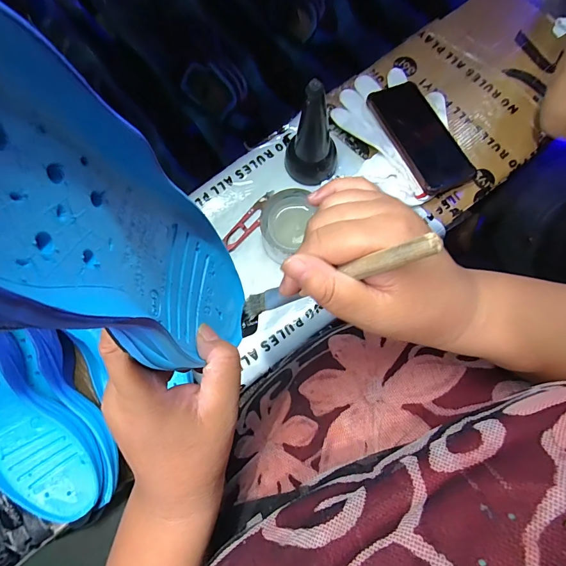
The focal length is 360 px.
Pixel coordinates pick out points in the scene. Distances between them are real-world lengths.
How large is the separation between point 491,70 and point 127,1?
0.605 m

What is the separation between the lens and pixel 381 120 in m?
0.496

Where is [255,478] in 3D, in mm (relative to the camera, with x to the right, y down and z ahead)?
(-21, 146, 272)

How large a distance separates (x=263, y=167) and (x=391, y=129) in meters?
0.180

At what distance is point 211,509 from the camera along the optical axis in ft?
0.722

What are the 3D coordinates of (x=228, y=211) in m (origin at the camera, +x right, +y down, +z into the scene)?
(-0.073, -0.095, 0.484)

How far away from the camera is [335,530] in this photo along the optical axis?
0.167 metres

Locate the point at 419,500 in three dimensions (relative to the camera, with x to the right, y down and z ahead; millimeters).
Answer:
(63, 101, 169)

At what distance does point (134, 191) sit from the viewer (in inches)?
6.13

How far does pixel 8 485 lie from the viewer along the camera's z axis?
1.215 ft

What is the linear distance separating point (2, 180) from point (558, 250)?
788mm

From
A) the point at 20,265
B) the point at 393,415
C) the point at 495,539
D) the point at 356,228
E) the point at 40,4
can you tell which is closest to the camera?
the point at 20,265

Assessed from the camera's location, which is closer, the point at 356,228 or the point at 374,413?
the point at 356,228

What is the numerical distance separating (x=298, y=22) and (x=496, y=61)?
0.305 m

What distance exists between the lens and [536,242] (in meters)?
0.625

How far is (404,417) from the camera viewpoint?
243mm

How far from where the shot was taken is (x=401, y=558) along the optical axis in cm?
14.9

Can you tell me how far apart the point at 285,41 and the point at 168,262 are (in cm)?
56.2

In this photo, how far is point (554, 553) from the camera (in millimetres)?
134

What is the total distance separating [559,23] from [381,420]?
0.696 m

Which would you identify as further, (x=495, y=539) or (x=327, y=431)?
(x=327, y=431)

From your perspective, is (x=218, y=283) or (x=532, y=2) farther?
(x=532, y=2)

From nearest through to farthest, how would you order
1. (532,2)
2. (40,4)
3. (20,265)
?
(20,265) → (532,2) → (40,4)
